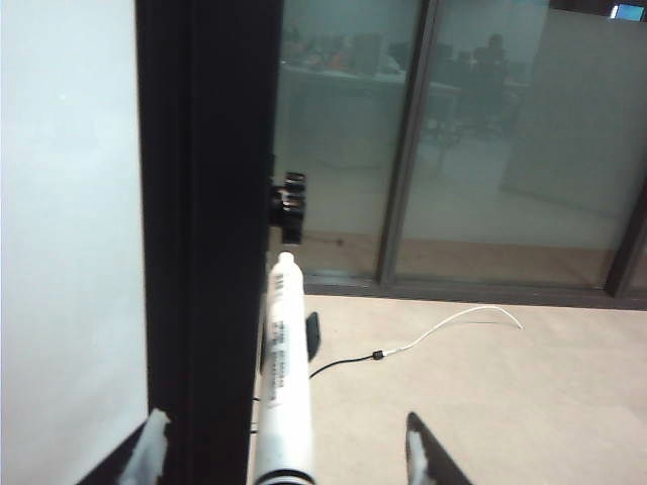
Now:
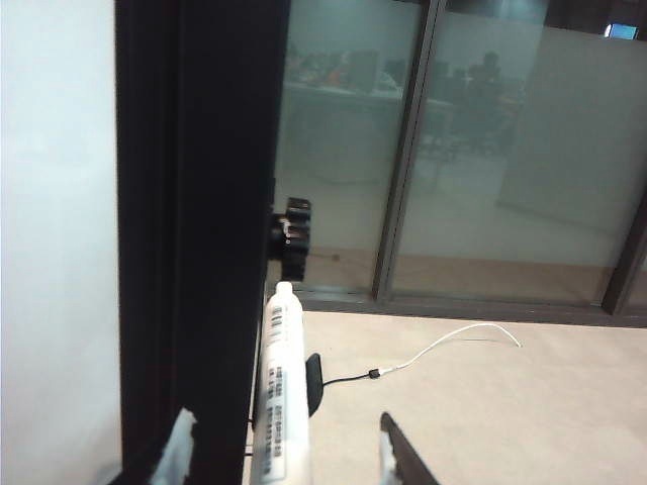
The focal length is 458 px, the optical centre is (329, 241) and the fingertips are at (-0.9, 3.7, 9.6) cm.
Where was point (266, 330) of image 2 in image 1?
[270, 293]
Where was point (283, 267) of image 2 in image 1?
[283, 232]
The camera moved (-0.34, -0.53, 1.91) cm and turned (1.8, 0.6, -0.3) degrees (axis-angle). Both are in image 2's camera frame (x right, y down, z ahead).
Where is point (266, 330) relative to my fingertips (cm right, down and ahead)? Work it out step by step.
In image 1: (270, 293)
Lens distortion: small
Corrected for the turn = (270, 293) rotated by (-1.8, -0.6, 0.3) degrees = (265, 307)
Disparity in y = 307 - 330 = -23 px
Pixels from centre = 307 - 241 = 66 px
Depth = (focal length * move down - pixels from centre * move ahead) / disparity = (458 * (-0.53) - 66 * 1.91) / (-23) = (-242.74 - 126.06) / (-23) = -368.8 / (-23) = 16.0 cm
Right of the camera = (x - centre x) * depth / focal length = (266 - 329) * 16.0 / 458 = -2.2 cm
Down from the camera = (y - centre y) * depth / focal length = (330 - 241) * 16.0 / 458 = 3.1 cm
From the fingertips = (right, down, depth) - fingertips = (-2.2, 3.1, 16.0) - (-0.9, 3.7, 9.6) = (-1.3, -0.6, 6.4) cm
Between the fingers? no
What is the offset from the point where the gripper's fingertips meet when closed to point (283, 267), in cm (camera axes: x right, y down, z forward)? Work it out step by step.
In image 1: (283, 232)
Lens distortion: small
Corrected for the turn = (283, 232) rotated by (-1.8, -0.6, 0.3) degrees = (278, 246)
Disparity in y = 246 - 267 = -21 px
Pixels from centre = 246 - 241 = 5 px
Depth = (focal length * move down - pixels from centre * move ahead) / disparity = (458 * (-0.53) - 5 * 1.91) / (-21) = (-242.74 - 9.55) / (-21) = -252.29 / (-21) = 12.0 cm
Right of the camera = (x - centre x) * depth / focal length = (283 - 329) * 12.0 / 458 = -1.2 cm
Down from the camera = (y - centre y) * depth / focal length = (267 - 241) * 12.0 / 458 = 0.7 cm
From the fingertips = (right, down, depth) - fingertips = (-1.2, 0.7, 12.0) - (-0.9, 3.7, 9.6) = (-0.3, -3.0, 2.4) cm
Between the fingers? no
